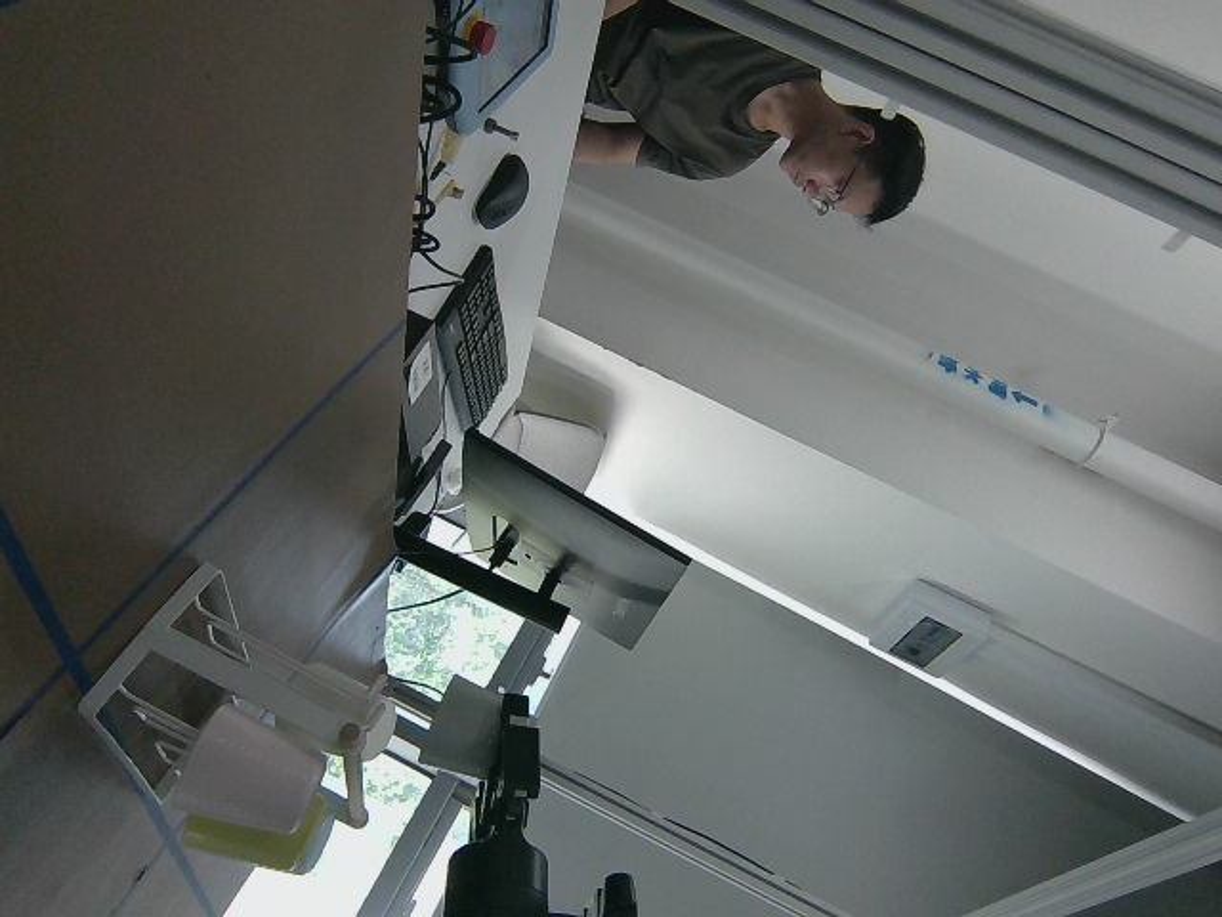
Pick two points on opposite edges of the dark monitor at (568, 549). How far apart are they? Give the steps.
Actual size ≈ 31.1 cm
Edge pixels: (462, 487), (659, 603)
Size in the image = √((659 − 462)² + (603 − 487)²) = 229 px
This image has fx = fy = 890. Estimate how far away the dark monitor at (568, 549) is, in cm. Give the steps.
Distance from the camera = focal length × actual size / size in the image = 890 × 31.1 / 229 = 120.9 cm
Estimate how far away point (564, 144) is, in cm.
137.0
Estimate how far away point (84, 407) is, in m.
0.47
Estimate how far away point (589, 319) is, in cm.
249.4
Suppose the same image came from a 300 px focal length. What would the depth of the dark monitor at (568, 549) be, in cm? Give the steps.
Distance from the camera = focal length × actual size / size in the image = 300 × 31.1 / 229 = 40.7 cm
